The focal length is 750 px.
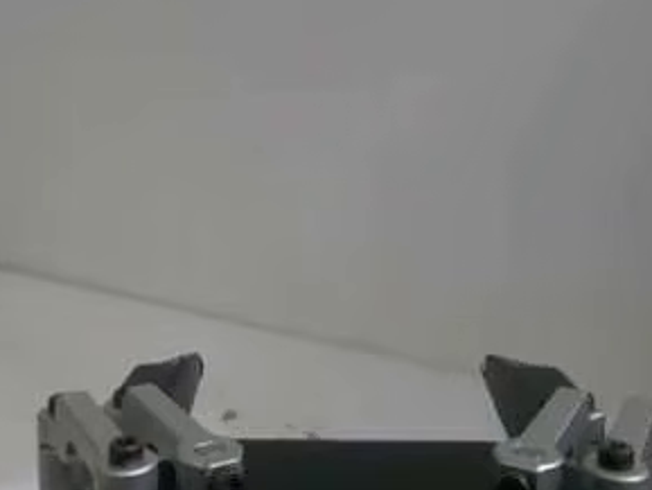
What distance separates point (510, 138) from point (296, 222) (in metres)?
0.178

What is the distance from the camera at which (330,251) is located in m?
0.601

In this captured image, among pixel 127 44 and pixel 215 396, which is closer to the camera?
pixel 215 396

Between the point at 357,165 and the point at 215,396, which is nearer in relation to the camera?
the point at 215,396

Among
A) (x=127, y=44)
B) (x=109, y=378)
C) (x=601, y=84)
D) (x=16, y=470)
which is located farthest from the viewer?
(x=127, y=44)

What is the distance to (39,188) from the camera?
63.0 centimetres

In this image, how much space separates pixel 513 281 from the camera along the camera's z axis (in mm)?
583

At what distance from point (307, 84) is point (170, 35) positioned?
0.387ft

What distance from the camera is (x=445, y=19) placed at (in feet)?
1.786

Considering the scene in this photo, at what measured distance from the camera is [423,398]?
1.782 ft

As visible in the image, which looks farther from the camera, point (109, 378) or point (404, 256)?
point (404, 256)

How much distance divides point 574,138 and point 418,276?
0.514 ft

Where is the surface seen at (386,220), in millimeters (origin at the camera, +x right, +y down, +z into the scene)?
(47, -20, 588)

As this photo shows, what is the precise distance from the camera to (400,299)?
0.601m

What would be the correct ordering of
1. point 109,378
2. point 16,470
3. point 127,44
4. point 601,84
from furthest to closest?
1. point 127,44
2. point 601,84
3. point 109,378
4. point 16,470

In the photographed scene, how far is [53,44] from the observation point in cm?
60.0

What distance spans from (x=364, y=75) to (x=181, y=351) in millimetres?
246

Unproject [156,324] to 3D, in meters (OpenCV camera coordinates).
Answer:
(-0.134, 0.062, 0.592)

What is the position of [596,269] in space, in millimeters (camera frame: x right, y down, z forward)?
(204, 18, 570)

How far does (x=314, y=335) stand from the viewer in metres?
0.617

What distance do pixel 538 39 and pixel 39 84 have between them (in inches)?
15.70

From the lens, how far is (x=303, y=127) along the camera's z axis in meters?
0.581
